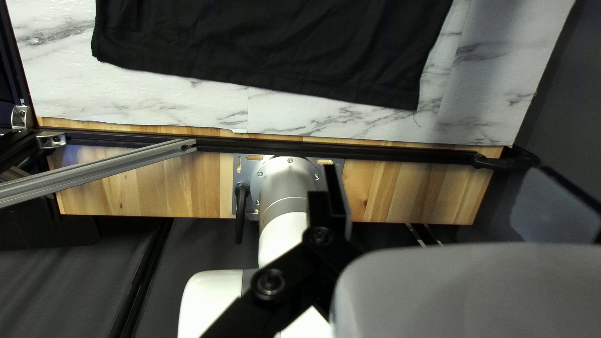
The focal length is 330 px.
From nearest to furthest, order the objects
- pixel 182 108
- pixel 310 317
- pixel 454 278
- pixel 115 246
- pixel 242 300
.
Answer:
pixel 454 278 < pixel 242 300 < pixel 310 317 < pixel 182 108 < pixel 115 246

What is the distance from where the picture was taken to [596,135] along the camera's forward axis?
1.614ft

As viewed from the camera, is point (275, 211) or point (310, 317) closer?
point (310, 317)

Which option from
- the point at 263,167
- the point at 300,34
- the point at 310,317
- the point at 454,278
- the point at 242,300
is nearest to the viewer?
the point at 454,278

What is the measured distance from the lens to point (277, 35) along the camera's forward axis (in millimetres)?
460

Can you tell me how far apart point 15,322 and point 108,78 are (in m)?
0.648

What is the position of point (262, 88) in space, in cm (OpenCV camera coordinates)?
(-4.2, -12.3, 49.2)

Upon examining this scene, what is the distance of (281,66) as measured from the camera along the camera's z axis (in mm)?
479

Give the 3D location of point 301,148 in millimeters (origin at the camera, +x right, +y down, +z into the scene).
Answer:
(17, -37, 541)

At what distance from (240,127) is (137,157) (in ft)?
0.511

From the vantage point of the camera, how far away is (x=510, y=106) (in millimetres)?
543

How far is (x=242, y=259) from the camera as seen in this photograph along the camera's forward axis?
1.898 feet

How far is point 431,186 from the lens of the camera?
1.998 feet

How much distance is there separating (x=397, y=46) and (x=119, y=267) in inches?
34.79

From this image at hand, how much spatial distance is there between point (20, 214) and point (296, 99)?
70.7 cm

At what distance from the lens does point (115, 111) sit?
19.27 inches

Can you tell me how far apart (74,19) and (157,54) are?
10.8cm

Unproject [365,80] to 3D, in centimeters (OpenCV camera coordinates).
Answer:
(11.3, -13.6, 49.8)

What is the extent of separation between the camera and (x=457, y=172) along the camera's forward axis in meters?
0.600

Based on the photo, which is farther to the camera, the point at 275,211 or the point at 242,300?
the point at 275,211

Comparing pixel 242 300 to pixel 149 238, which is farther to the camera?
pixel 149 238

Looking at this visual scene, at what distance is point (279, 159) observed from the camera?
21.28 inches

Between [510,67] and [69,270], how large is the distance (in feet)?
3.577
